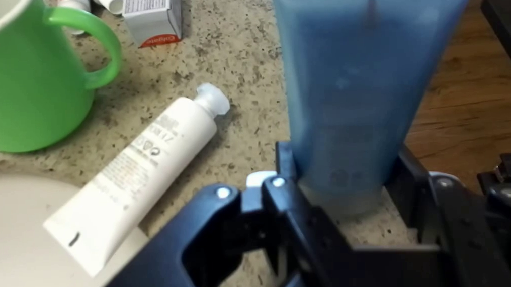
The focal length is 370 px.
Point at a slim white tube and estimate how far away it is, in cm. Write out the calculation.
Position in the image: (142, 172)
Opposite edges: (67, 251), (227, 99)
Span in pixels = √((227 − 67)² + (251 − 99)²) = 221 px
Physical span ≈ 11.3 cm
Distance = focal length × physical span / span in pixels = 370 × 11.3 / 221 = 18.9 cm
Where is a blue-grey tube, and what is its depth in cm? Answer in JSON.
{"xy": [363, 56], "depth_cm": 10.6}
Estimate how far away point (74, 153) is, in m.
0.226
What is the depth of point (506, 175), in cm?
30.9
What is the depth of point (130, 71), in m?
0.267
